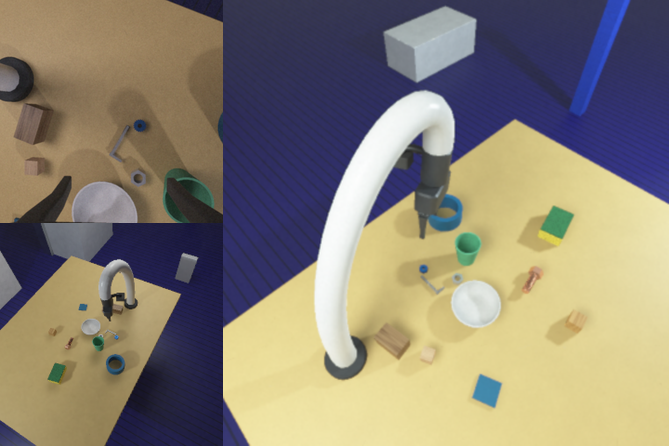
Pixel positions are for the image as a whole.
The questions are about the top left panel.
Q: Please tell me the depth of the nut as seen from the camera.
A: It's roughly 344mm from the lens.
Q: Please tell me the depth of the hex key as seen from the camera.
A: It's roughly 353mm from the lens.
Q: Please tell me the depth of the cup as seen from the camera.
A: It's roughly 328mm from the lens.
